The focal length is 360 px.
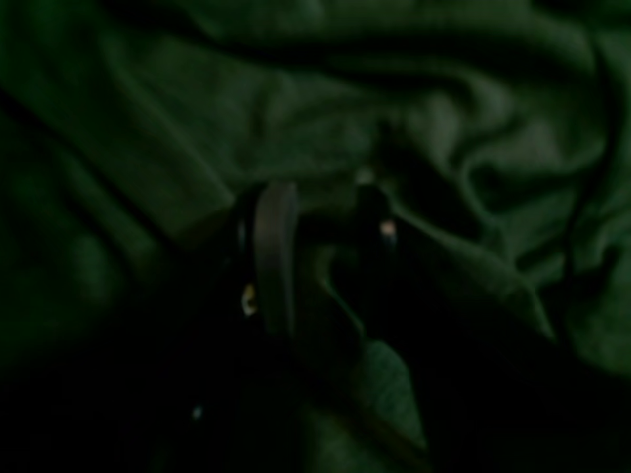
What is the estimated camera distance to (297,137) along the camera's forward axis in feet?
0.39

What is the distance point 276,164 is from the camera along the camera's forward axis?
118 mm

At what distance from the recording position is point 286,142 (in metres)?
0.12

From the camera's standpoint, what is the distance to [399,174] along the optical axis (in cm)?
12.0

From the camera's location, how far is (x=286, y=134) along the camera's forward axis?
119 millimetres
